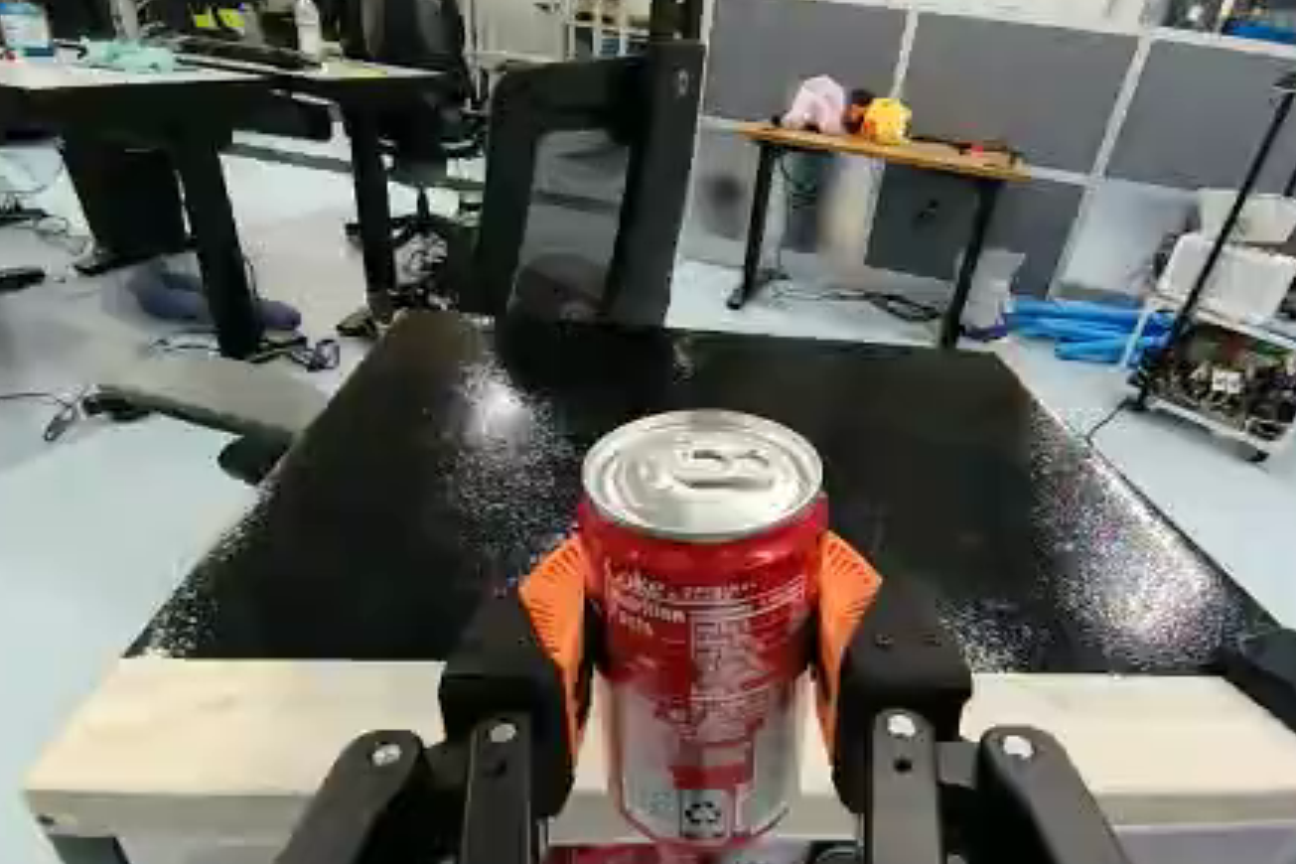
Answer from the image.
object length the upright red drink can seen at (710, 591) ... 11.0 centimetres.
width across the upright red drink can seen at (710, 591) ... 4.4 centimetres.
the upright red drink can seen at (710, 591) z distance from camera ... 14.5 centimetres.
